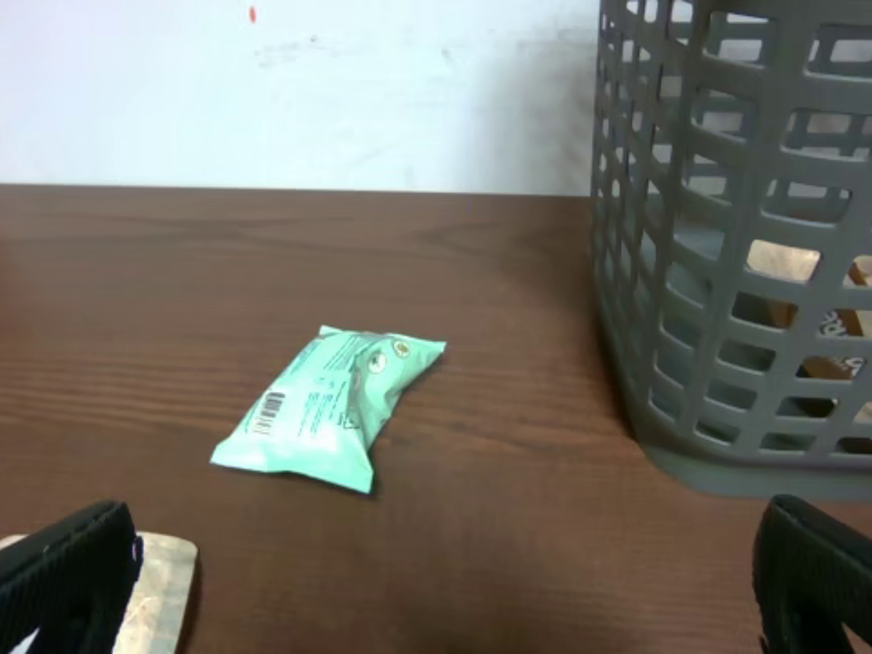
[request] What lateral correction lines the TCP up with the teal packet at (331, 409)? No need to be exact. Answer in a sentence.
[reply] That's 0.04 m left.
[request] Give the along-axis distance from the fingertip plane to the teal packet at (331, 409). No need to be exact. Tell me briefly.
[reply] 0.18 m along the approach axis.
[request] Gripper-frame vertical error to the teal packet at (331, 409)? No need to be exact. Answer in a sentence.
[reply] The gripper's vertical error to the teal packet at (331, 409), expressed in its own frame, is 0.09 m down.
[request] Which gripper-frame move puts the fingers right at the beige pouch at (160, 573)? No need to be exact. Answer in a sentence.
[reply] The beige pouch at (160, 573) is 0.11 m left, 0.13 m down and 0.11 m forward.
